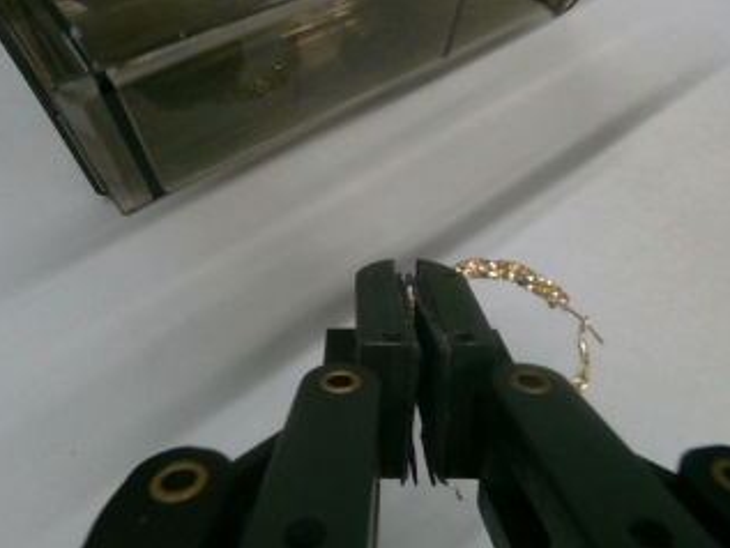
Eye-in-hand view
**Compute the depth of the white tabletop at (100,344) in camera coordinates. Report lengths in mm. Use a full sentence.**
Looking through the camera, the white tabletop at (100,344) is about 149 mm away.

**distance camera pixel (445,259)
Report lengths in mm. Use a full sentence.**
From the viewpoint of this photo, pixel (445,259) is 173 mm away.

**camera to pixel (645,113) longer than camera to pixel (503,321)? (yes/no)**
Yes.

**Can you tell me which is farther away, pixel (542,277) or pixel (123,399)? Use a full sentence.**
For pixel (542,277) versus pixel (123,399), the deeper object is pixel (542,277).

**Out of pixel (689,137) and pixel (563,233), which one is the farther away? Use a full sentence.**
Between pixel (689,137) and pixel (563,233), the greater distance from the camera belongs to pixel (689,137).

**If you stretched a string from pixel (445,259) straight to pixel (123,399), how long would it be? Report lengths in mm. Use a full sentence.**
From pixel (445,259) to pixel (123,399) it is 110 mm.

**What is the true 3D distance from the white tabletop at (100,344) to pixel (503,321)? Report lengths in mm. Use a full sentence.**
Going straight from the white tabletop at (100,344) to pixel (503,321) covers 126 mm.

